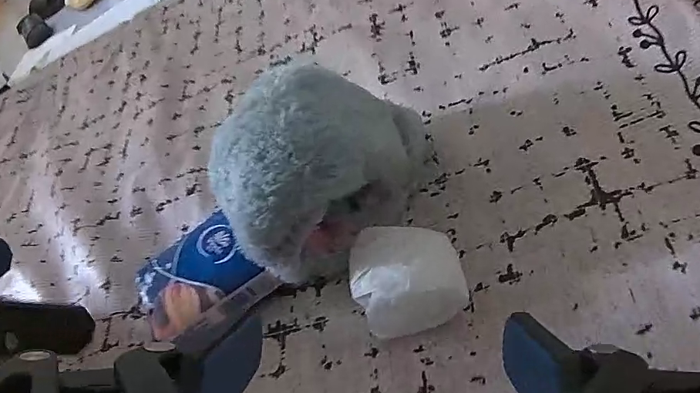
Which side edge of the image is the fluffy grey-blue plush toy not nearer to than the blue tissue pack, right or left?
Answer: left
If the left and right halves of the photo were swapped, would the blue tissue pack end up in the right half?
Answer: yes
